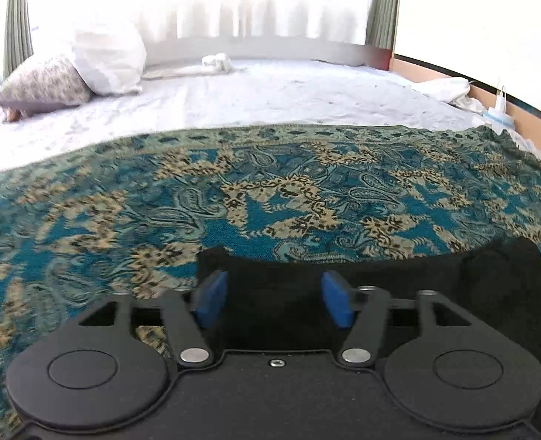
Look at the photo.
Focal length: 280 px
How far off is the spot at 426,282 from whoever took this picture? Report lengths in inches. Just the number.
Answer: 7.1
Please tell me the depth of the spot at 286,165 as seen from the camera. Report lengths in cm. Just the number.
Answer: 37.5
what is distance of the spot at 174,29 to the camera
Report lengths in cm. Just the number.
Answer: 115.8
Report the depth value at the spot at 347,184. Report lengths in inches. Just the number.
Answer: 13.6
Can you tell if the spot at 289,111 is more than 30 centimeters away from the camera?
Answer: yes
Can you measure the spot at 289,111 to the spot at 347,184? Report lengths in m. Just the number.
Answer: 0.319
